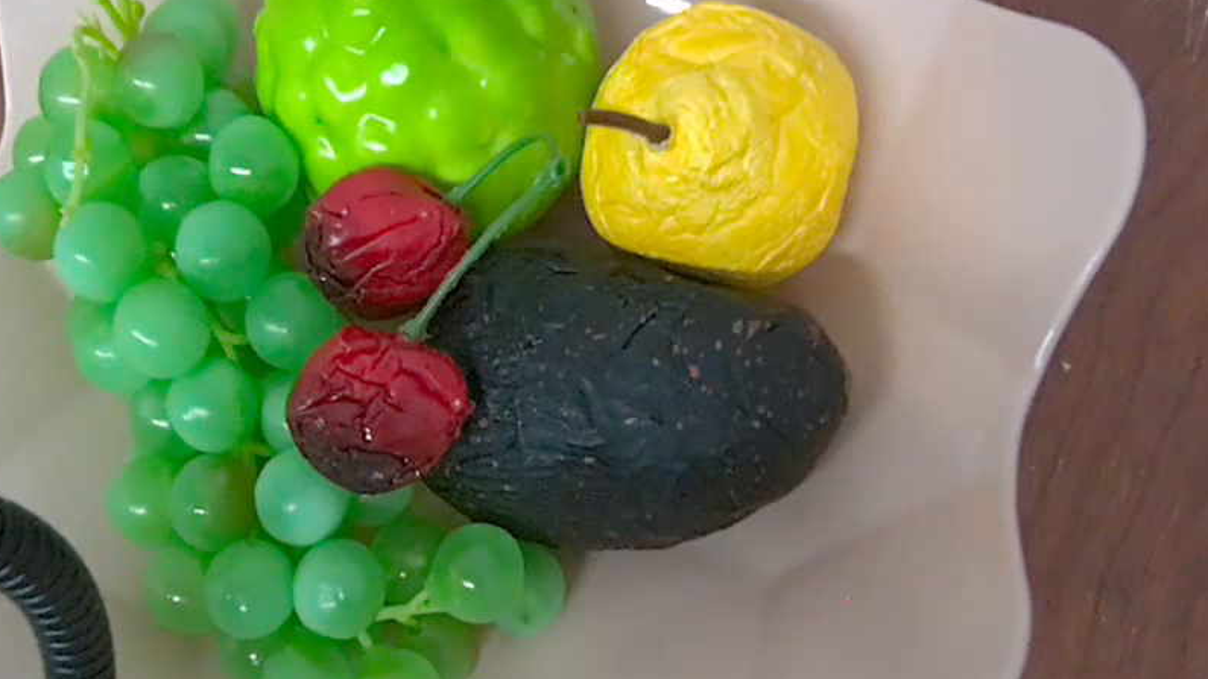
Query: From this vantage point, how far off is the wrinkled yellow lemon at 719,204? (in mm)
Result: 188 mm
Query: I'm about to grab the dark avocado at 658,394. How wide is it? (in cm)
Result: 6.7 cm
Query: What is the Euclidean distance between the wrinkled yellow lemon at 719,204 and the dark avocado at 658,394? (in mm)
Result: 35 mm
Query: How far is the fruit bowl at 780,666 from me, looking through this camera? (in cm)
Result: 18.9 cm
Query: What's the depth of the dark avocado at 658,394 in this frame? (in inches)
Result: 7.3 in
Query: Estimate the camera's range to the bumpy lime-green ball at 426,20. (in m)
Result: 0.193 m
